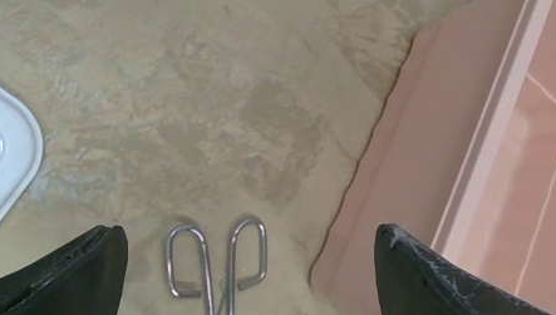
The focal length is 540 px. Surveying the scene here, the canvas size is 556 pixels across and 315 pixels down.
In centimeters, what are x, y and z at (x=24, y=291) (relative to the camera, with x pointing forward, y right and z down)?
(9.3, -4.4, 2.3)

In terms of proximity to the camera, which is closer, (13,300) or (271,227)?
(13,300)

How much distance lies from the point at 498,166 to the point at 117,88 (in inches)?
13.92

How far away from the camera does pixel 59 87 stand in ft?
1.06

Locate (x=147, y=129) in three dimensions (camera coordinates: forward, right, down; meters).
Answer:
(0.350, -0.085, -0.018)

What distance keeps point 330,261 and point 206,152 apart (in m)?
0.12

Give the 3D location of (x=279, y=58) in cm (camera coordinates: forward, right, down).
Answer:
(39.8, 0.1, -7.3)

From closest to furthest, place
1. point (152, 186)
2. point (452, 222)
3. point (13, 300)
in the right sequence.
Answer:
point (13, 300), point (452, 222), point (152, 186)

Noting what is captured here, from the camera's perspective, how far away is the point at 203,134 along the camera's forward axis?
36.9cm

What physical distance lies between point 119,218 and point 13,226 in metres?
0.06

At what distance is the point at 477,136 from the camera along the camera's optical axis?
30.1cm

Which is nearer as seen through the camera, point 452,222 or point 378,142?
point 452,222

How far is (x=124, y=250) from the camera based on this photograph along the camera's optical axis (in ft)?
0.48

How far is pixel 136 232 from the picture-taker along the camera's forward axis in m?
0.35

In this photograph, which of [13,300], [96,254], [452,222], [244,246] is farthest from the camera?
[244,246]

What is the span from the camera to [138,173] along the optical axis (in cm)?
34.8

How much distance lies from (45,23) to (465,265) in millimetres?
390

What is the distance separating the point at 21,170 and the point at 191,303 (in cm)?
14.0

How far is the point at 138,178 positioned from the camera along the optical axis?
34.8 cm

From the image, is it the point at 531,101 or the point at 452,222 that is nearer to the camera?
the point at 452,222

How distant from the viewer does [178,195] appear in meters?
0.36

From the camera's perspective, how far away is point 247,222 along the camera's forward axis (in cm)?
38.4

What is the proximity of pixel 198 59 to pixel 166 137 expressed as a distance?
2.29 inches
